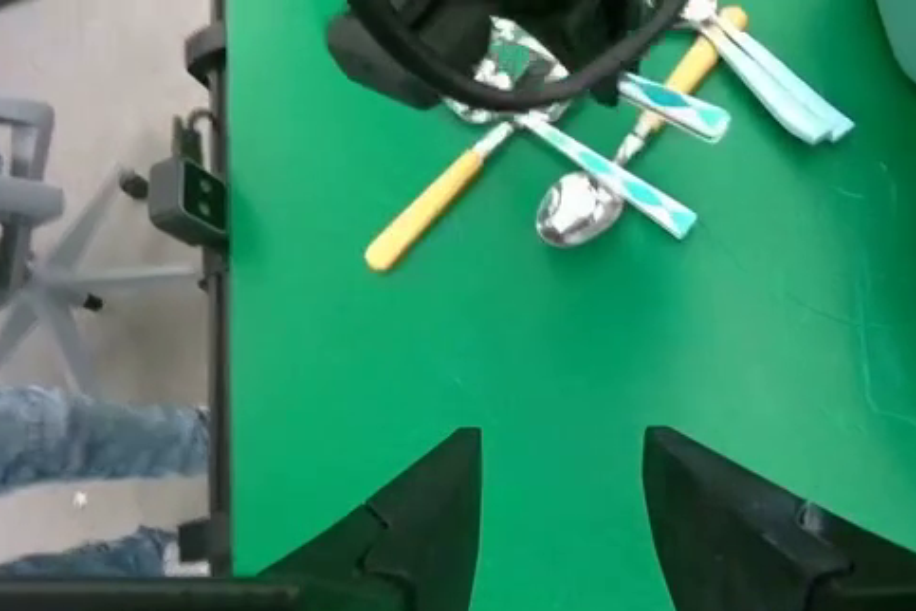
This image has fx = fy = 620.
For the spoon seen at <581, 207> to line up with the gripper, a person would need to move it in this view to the left.
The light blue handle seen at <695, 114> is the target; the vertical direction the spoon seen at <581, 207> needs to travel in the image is up.
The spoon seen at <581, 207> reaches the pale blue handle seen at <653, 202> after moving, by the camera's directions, 4.1 cm right, 0.3 cm up and 0.1 cm back.
